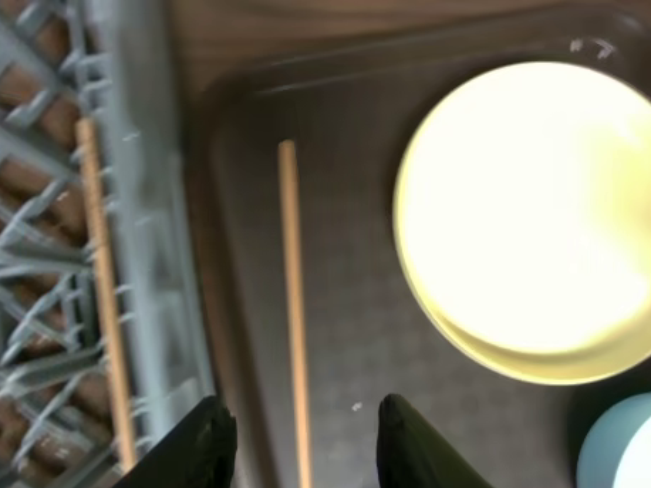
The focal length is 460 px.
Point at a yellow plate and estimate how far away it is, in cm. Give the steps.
Location: (552, 215)
Edge pixels: (552, 63), (552, 383)
Size in the image = 383 - 63 = 320 px
Real size ≈ 18.6 cm
Depth = focal length * real size / size in the image = 460 * 18.6 / 320 = 26.7 cm
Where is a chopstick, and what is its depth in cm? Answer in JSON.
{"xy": [286, 148], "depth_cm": 27.6}
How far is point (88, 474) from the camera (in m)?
0.214
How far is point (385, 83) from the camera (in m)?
0.282
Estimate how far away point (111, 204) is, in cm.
25.6
